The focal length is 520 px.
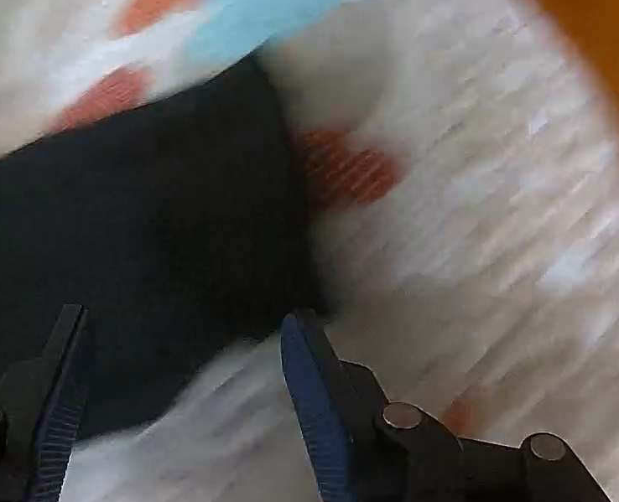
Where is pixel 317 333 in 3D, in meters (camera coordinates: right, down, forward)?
(0.002, 0.018, 0.111)

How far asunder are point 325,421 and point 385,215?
3.65 inches

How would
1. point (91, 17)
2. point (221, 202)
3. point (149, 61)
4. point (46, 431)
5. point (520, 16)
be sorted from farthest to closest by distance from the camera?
point (91, 17), point (149, 61), point (520, 16), point (221, 202), point (46, 431)

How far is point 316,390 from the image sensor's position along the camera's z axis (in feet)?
0.32

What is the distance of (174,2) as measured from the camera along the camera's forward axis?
26.9 cm

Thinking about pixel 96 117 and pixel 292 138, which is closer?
pixel 292 138

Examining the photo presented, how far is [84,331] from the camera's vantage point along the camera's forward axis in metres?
0.10

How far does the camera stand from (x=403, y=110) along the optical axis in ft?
0.62

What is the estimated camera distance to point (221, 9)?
9.81 inches

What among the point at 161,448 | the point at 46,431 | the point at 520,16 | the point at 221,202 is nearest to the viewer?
the point at 46,431

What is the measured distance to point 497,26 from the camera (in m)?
0.22

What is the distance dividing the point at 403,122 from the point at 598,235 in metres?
0.08

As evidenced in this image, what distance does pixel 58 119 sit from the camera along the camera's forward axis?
0.28m

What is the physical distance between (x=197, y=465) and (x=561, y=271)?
128 millimetres

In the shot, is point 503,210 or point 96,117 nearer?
point 503,210

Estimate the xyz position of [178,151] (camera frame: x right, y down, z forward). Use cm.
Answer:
(-5.4, -4.2, 20.8)

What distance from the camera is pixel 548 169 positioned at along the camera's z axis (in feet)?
0.57

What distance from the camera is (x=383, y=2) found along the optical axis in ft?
0.72

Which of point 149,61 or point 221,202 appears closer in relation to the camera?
point 221,202

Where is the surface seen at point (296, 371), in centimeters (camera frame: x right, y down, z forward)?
(-0.2, 2.7, 11.3)

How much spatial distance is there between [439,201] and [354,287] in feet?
0.13

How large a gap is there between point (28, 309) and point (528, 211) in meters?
0.21

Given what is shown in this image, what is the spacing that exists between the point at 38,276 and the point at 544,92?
0.24m
